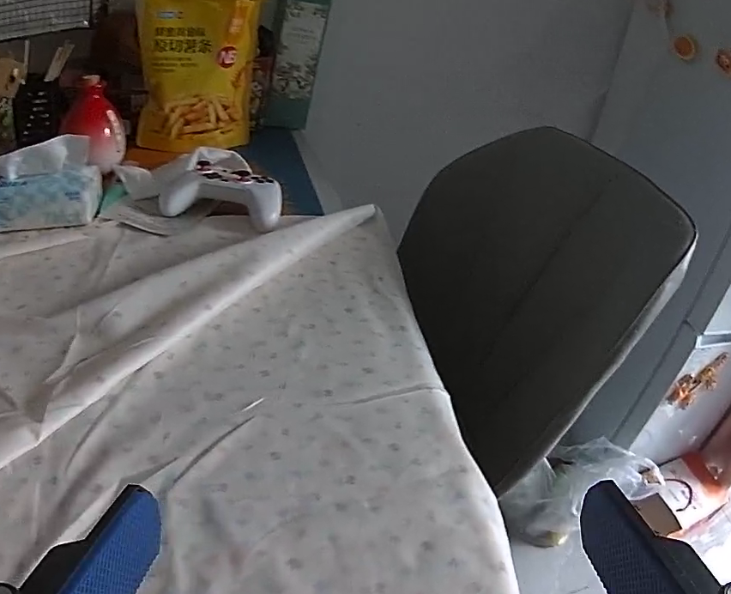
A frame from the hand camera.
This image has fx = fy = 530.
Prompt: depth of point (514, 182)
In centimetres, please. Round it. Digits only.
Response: 79

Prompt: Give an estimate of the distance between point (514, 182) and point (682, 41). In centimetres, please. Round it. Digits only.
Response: 59

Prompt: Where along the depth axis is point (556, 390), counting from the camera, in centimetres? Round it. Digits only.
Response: 60

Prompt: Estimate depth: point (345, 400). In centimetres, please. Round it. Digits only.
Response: 42

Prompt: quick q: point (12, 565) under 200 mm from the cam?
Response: No.

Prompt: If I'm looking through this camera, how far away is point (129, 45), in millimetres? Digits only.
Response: 813

